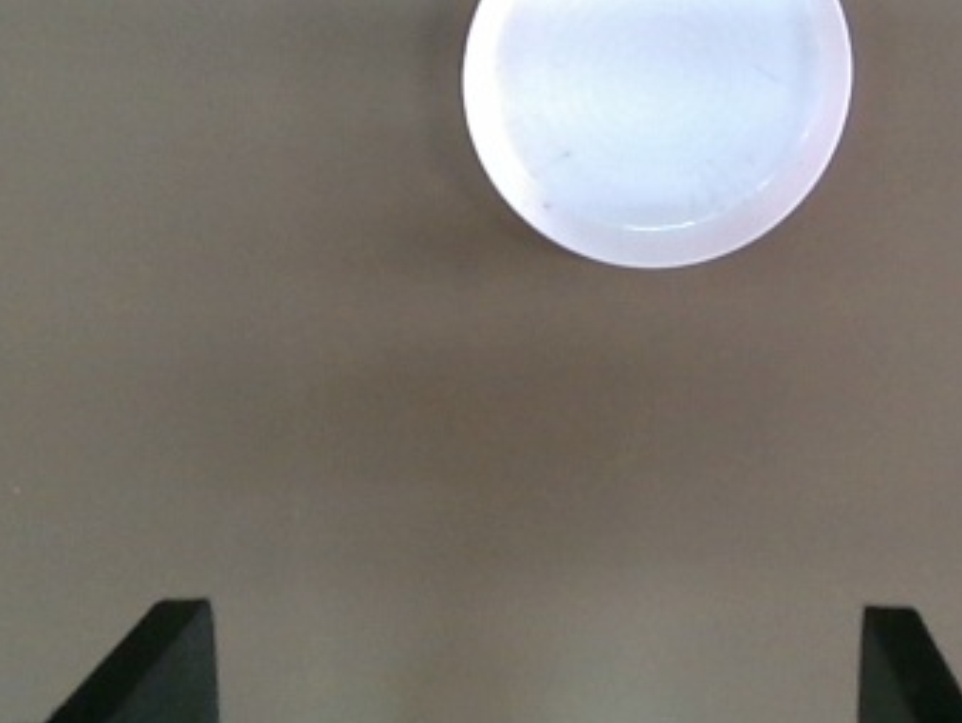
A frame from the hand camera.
- Sideways distance, fingertips to the plate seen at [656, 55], in metres? Just the number. Use signs: + is left.
= -0.031
- Teleop check — nudging the hand 0.2 m forward, would it still be short of the plate? (yes/no)
= yes
- How much do I need to move up or down, in my own frame, to center the gripper on the plate, in metres? Just the number. Count down as positive.
= -0.101
